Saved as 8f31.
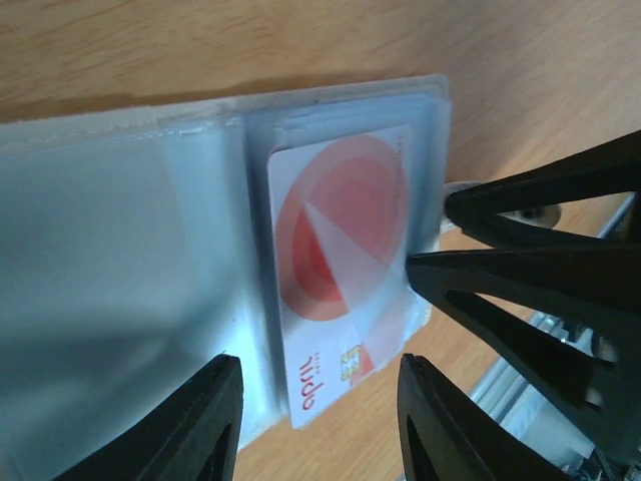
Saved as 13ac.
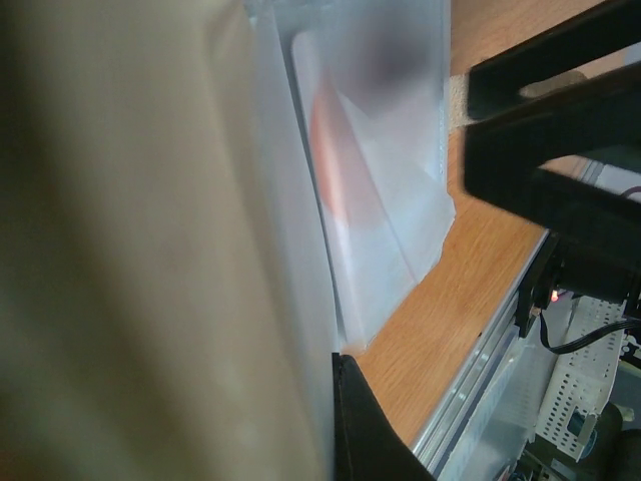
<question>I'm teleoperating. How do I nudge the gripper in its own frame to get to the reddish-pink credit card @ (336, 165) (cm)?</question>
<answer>right 0, then up 5, then forward 2</answer>
